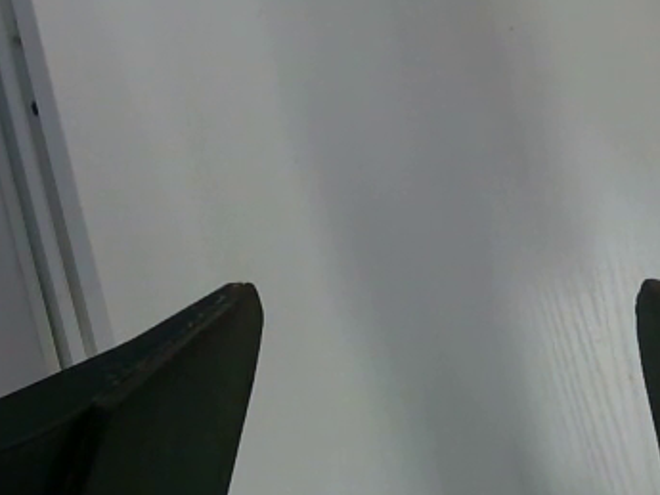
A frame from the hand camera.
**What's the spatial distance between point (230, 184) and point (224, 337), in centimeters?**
31.5 cm.

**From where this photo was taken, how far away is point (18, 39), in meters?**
0.485 m.

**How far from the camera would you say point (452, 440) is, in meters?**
0.417 m.

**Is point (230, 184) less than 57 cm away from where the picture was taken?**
Yep.

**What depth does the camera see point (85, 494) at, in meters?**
0.086 m.

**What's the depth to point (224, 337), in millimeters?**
132 mm.

